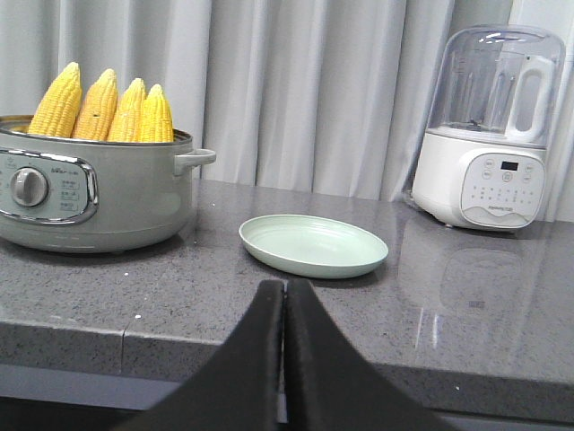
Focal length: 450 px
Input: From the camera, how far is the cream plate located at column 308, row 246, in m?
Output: 0.62 meters
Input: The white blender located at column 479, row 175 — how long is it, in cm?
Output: 35 centimeters
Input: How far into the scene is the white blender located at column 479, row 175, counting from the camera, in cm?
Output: 78 centimeters
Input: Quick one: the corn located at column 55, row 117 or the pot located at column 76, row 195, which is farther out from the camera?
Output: the corn
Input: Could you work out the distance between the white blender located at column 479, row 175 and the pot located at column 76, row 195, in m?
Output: 0.63 meters
